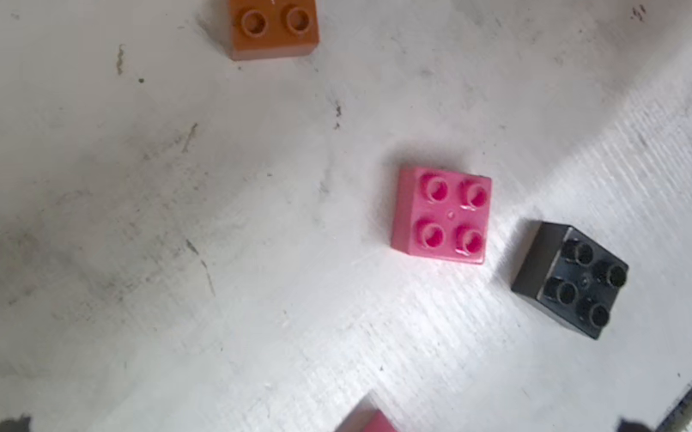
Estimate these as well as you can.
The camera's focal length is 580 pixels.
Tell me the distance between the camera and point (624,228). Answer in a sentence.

It's roughly 10.3 in from the lens.

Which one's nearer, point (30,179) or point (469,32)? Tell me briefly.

Point (30,179).

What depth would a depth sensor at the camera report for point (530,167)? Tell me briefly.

Depth: 9.8 in.

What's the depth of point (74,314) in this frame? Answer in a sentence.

It's 8.2 in away.

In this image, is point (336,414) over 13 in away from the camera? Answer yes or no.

No

